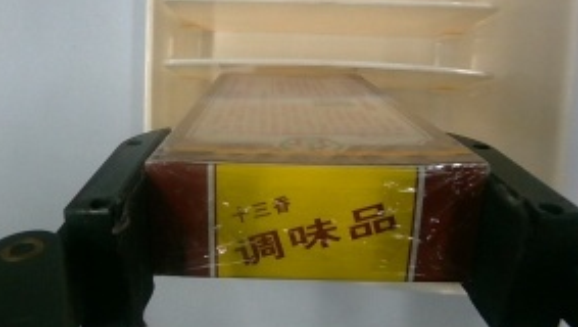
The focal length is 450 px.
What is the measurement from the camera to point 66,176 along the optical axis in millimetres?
236

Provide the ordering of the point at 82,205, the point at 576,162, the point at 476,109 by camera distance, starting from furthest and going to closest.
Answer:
1. the point at 576,162
2. the point at 476,109
3. the point at 82,205

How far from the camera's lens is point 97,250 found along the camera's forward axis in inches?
2.52

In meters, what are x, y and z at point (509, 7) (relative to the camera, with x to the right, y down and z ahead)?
(0.077, -0.055, 0.159)

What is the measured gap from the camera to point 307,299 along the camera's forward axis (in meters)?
0.246

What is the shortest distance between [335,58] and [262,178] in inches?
6.57

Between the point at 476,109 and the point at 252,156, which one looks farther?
the point at 476,109

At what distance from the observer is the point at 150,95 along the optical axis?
176mm

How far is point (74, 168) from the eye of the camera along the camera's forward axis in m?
0.236

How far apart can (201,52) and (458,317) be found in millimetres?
194

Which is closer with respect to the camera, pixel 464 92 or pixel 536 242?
pixel 536 242

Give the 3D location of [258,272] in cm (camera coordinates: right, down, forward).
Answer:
(-0.5, 1.7, 7.1)

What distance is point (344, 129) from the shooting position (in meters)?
0.089

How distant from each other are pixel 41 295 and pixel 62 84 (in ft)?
0.668

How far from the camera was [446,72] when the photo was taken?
0.538 ft

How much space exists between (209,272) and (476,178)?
4.4 centimetres

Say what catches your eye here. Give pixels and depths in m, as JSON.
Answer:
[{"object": "flat box", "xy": [315, 205], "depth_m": 0.067}]

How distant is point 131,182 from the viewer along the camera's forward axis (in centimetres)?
6.9
